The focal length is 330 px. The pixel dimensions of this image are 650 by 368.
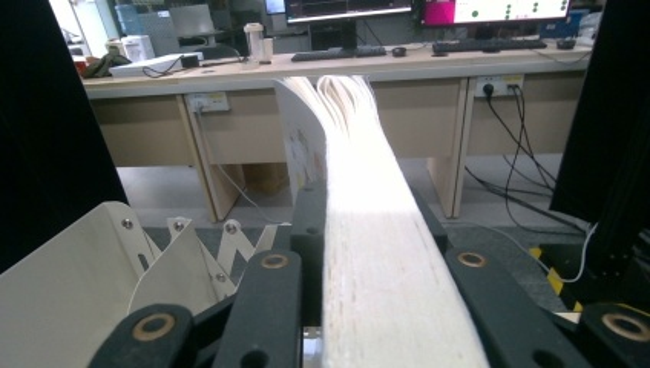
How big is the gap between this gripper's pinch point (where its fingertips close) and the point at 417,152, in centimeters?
143.4

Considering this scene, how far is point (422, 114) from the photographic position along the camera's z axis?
4.552 ft

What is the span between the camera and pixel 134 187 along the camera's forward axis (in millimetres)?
2165

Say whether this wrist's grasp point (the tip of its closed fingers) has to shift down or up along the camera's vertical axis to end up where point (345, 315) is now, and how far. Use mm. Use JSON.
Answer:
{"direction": "down", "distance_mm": 17}

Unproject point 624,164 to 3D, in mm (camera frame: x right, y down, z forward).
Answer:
(933, -62, 1028)

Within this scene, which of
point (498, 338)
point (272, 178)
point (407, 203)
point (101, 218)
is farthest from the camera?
point (272, 178)

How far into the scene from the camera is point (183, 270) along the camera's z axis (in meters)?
0.26

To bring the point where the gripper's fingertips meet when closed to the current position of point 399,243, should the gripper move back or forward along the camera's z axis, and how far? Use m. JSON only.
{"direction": "back", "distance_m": 0.037}

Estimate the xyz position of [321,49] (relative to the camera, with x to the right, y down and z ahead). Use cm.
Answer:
(-1.9, -73.7, 181.7)

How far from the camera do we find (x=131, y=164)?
1.62m

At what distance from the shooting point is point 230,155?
155.8 centimetres

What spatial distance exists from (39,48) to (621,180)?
74.84 inches

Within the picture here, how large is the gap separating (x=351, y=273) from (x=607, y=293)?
1.44 meters

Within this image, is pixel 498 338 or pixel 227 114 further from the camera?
pixel 227 114

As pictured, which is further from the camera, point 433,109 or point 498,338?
point 433,109

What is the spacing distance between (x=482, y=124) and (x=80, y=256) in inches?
56.41

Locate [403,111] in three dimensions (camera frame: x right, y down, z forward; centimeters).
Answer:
(32.9, -30.6, 138.6)

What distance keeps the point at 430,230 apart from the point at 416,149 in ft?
4.77

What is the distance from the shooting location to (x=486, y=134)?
1390 millimetres

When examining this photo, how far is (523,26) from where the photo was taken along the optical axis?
149.4 cm

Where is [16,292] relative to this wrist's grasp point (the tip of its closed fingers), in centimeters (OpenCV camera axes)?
(-19.8, 5.9, 9.1)

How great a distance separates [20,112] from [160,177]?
117.6 centimetres

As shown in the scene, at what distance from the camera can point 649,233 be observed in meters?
1.08

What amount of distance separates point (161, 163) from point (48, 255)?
1509mm

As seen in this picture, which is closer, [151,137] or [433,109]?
[433,109]

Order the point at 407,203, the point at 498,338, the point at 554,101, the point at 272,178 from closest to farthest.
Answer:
the point at 498,338 < the point at 407,203 < the point at 554,101 < the point at 272,178

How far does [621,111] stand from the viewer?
1.00 m
